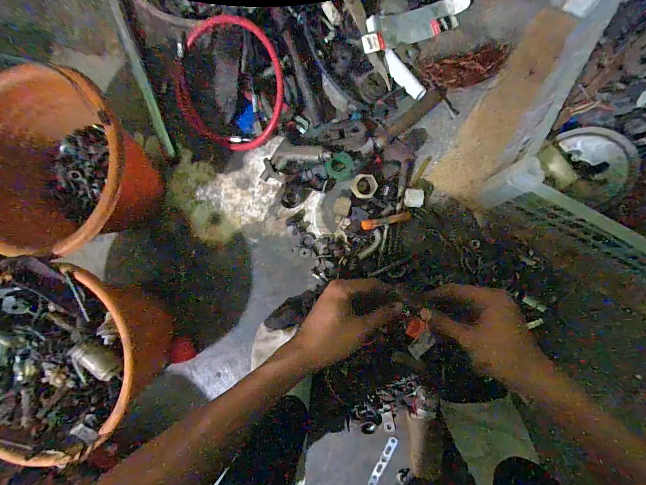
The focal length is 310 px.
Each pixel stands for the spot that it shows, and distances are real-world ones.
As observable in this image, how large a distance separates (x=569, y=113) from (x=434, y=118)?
0.567 feet

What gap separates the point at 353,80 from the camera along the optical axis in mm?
480

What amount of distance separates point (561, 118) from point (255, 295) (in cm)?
49.2

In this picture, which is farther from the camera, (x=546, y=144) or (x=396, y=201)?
(x=396, y=201)

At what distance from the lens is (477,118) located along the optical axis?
0.46m

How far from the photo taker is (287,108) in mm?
495

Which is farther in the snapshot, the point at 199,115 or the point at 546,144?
the point at 199,115

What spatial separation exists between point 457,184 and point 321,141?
21.9 cm

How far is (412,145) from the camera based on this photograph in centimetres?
47.2

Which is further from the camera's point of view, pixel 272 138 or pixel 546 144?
pixel 272 138

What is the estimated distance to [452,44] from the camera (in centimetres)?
47.4

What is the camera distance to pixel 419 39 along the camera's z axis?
472mm

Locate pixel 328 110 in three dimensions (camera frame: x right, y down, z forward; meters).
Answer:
(0.008, -0.209, 0.487)

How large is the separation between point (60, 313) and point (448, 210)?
21.13 inches

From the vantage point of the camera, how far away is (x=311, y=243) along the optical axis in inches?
19.55

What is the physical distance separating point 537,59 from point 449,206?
0.814 ft

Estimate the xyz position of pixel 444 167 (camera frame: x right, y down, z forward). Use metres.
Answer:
(0.188, -0.115, 0.468)

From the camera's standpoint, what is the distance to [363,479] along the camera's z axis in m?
0.47

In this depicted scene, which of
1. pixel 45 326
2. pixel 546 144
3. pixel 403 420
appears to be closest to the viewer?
pixel 546 144

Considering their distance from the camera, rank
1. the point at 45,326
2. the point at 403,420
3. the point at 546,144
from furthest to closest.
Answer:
the point at 403,420 > the point at 45,326 > the point at 546,144

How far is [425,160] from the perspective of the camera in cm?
47.1

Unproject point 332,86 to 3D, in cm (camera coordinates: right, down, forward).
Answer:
(1.4, -24.4, 48.3)

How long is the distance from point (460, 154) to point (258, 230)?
0.34 m
